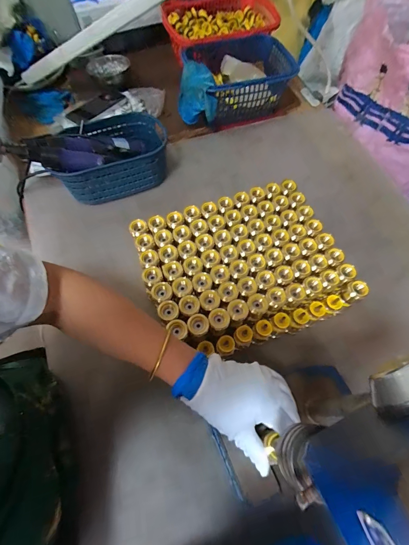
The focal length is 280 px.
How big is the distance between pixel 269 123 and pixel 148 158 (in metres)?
0.342

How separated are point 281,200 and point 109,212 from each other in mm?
345

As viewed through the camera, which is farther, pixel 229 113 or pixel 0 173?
pixel 229 113

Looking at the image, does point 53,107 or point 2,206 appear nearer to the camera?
point 2,206

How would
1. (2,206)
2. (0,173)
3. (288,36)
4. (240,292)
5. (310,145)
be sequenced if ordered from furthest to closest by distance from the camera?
(288,36) → (310,145) → (2,206) → (0,173) → (240,292)

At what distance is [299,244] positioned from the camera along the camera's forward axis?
48.9cm

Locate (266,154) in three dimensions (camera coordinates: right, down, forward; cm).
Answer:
(14.4, -27.3, 65.4)

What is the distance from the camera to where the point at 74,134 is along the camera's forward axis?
54.3 cm

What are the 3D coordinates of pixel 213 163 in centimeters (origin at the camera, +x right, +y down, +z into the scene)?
(2.0, -24.9, 64.7)

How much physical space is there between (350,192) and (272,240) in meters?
0.273

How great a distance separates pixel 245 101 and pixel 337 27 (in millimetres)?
516

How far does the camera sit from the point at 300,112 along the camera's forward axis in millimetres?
730

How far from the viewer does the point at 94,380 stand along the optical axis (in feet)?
1.464

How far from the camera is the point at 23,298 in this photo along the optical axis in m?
0.266

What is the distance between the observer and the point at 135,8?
18.88 inches

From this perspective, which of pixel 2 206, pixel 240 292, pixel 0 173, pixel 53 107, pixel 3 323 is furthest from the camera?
pixel 53 107

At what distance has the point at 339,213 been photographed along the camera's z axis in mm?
606

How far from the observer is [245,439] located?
0.310 metres

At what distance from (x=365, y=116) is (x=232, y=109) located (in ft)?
1.040

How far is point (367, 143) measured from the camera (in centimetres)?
68.6

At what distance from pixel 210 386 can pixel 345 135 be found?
2.218 ft

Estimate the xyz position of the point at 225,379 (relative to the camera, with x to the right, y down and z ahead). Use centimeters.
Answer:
(2.3, 11.7, 31.2)
